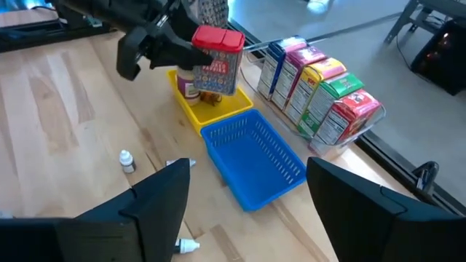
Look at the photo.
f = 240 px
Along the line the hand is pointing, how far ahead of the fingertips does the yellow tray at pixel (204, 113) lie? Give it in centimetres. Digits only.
35.6

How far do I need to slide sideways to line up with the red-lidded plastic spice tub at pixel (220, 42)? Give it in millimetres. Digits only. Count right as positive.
-25

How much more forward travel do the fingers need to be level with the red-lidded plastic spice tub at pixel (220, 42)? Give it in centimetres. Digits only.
22.4

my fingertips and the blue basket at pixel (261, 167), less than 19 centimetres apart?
No

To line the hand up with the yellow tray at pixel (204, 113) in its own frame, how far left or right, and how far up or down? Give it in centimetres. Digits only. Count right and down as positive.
[-6.6, 7.9]

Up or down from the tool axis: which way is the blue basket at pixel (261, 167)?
down

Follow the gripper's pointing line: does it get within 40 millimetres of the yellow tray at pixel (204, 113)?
No

